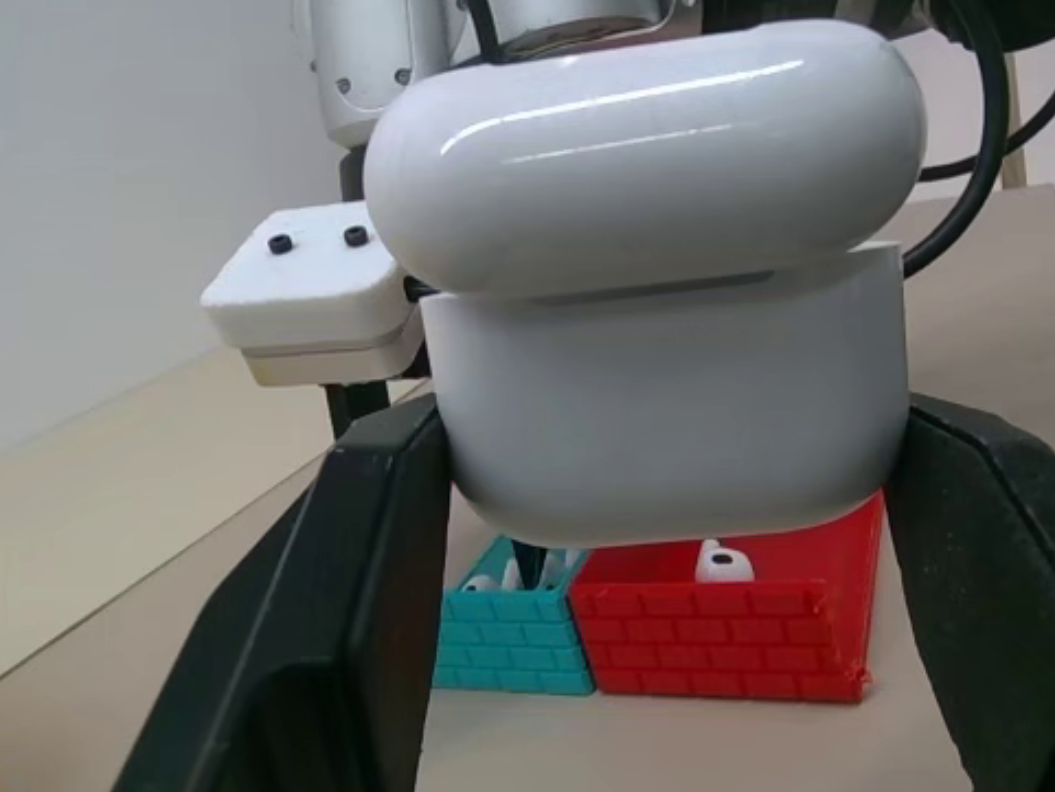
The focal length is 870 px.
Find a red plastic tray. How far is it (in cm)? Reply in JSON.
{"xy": [784, 637], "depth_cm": 21.0}
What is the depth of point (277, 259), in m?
0.20
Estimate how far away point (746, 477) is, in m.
0.09
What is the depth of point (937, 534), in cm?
8.4
